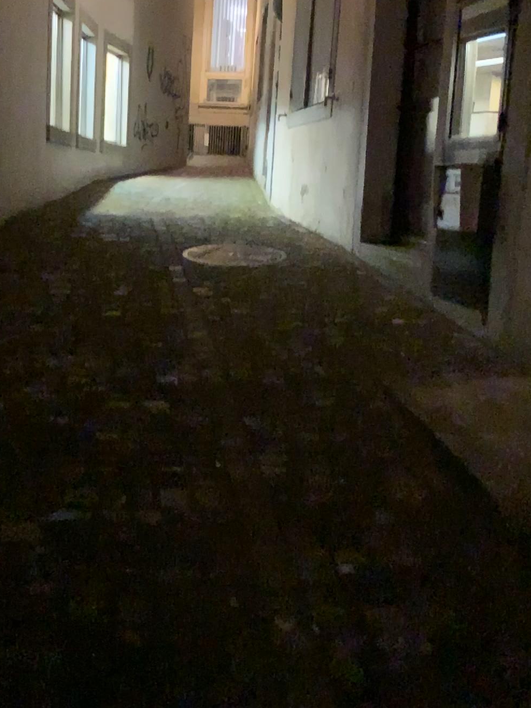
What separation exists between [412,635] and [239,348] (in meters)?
1.95

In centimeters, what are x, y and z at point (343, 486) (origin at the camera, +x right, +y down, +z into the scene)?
(23, 39, 254)

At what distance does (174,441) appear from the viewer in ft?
8.96

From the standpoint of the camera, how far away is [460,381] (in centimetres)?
333

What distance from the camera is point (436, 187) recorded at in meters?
4.40

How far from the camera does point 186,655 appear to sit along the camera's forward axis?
183cm

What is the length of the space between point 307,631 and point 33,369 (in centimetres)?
177

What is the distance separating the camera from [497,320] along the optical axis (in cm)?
384

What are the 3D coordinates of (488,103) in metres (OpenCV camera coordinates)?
(1.01, -1.13, 3.85)

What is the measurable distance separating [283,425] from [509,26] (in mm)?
2061

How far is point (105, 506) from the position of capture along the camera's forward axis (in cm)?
231

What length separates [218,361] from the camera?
353 cm

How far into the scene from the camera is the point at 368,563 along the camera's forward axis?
217 cm

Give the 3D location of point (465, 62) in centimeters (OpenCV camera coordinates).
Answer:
(96, -140, 408)

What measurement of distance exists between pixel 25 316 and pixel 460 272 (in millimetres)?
2117

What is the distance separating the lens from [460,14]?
164 inches
